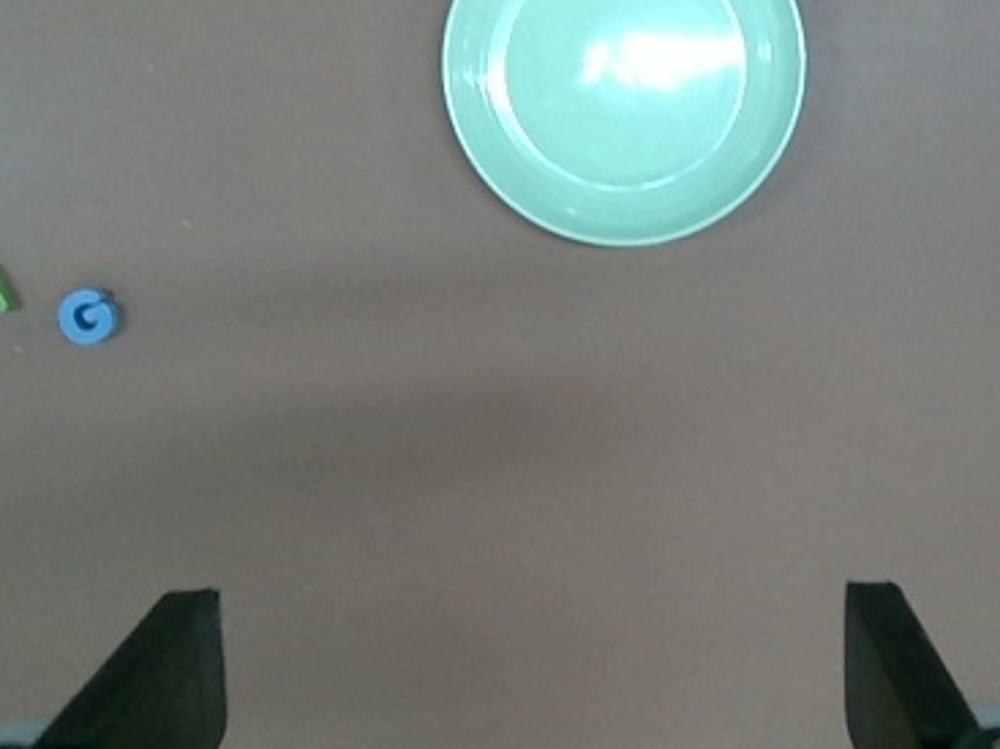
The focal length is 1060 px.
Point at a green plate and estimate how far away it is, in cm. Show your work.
Location: (625, 31)
Opposite edges: (445, 62), (802, 62)
Size in the image = 802 - 445 = 357 px
True size: about 19.6 cm
Depth = focal length * true size / size in the image = 1060 * 19.6 / 357 = 58.2 cm
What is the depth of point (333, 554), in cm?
62.6
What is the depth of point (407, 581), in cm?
62.6
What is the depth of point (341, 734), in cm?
63.5
